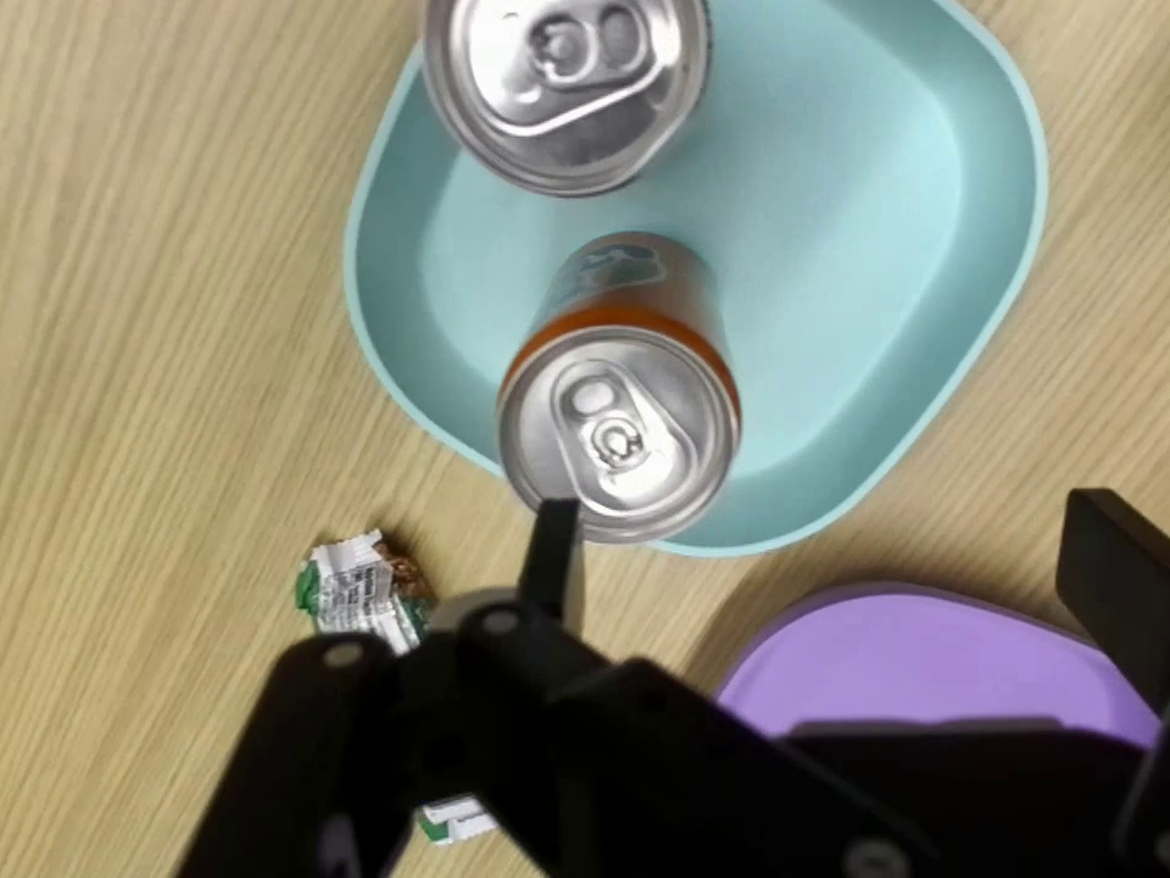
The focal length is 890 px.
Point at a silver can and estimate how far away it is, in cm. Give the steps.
Pixel: (568, 90)
Endpoints: (429, 98), (698, 98)
Apparent span = 698 - 429 = 269 px
Real span ≈ 5.2 cm
Depth = focal length · real span / apparent span = 890 · 5.2 / 269 = 17.2 cm
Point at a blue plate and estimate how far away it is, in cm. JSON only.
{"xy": [854, 207], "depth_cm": 29.2}
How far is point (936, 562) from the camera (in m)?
0.34
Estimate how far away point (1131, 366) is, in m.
0.31
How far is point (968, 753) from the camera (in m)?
0.10
